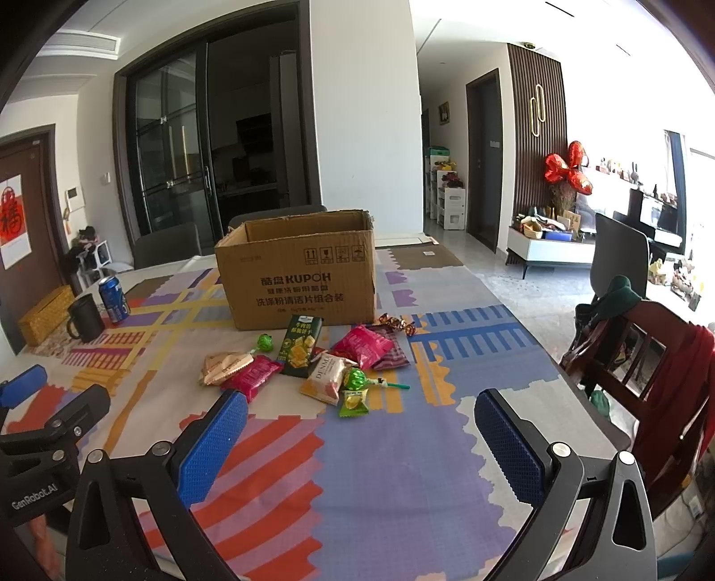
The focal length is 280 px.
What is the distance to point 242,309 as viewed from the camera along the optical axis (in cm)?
40.2

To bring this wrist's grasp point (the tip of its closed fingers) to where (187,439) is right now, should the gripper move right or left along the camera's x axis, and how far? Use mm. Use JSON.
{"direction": "left", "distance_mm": 55}

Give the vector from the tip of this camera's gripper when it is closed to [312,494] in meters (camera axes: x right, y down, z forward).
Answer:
(-0.044, 0.127, 0.069)

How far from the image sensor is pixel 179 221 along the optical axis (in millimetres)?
1600

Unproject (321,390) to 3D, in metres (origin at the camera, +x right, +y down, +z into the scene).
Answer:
(-0.045, 0.092, 0.296)

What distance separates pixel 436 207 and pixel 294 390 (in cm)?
398.9

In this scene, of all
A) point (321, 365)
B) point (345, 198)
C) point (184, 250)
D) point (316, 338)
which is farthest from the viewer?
point (345, 198)

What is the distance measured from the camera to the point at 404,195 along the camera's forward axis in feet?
4.899

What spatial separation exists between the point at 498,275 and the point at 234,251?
237.1 centimetres

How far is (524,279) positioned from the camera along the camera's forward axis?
214.8 centimetres

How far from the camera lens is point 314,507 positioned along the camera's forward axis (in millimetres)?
188

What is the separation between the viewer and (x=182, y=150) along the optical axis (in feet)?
4.411

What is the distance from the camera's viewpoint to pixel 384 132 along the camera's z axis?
1.302 meters

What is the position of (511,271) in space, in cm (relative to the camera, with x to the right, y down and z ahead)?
(141.1, -33.8, 230.2)

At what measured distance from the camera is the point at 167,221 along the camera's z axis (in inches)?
62.61

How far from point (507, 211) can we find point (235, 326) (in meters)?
2.703

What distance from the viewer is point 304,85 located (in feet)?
3.705

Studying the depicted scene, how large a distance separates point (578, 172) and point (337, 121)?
7.239ft

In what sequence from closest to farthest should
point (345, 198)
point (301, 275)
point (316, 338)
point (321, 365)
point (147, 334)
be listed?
1. point (321, 365)
2. point (316, 338)
3. point (301, 275)
4. point (147, 334)
5. point (345, 198)

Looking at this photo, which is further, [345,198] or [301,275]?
[345,198]

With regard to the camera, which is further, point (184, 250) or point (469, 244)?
point (469, 244)

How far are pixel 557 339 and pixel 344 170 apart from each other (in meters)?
1.655

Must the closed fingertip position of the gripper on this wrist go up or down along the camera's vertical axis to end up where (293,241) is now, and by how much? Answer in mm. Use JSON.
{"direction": "up", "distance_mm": 124}

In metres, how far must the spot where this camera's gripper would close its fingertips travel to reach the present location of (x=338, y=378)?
0.178

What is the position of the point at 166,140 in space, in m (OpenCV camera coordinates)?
(-1.350, -1.162, 1.279)

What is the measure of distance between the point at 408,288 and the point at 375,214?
1140mm

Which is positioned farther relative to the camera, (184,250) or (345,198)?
(345,198)
